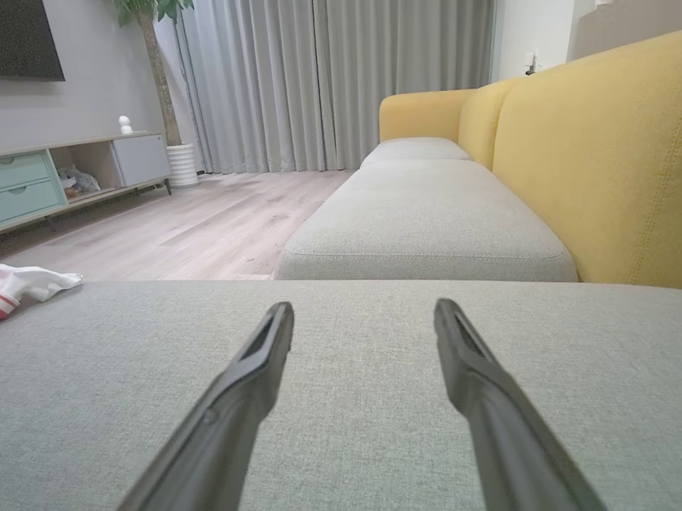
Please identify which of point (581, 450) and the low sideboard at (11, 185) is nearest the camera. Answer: point (581, 450)
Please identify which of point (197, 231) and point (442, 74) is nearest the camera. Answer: point (197, 231)
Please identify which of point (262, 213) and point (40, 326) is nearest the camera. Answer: point (40, 326)
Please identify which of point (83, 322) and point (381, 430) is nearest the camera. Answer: point (381, 430)
